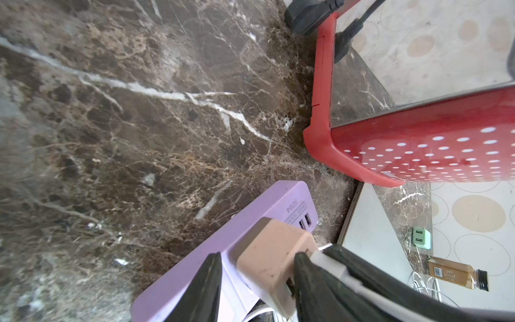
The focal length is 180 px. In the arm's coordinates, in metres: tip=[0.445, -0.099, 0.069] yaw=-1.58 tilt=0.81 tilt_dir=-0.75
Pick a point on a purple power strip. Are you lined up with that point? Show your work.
Purple power strip: at (285, 204)
Going straight down, the gripper lands at: (255, 262)
Offset right in the picture ≈ 0.058 m
Offset up in the picture ≈ 0.022 m
Picture right, in the arm's axes = (cos(yaw), sin(yaw)) = (cos(-1.58), sin(-1.58)) = (-0.009, -1.000)
Picture up, in the arm's axes = (-sin(yaw), cos(yaw)) = (1.000, -0.009)
Move = offset right · picture right + offset up · picture up = 0.058 · (-0.009, -1.000) + 0.022 · (1.000, -0.009) = (0.021, -0.058) m
Target = tip + move = (0.445, -0.099) + (0.021, -0.058) = (0.466, -0.157) m
Length of the move = √(0.021² + (-0.058)²) = 0.062 m
Lined up (within 0.02 m)? 0.062 ≥ 0.02, so no
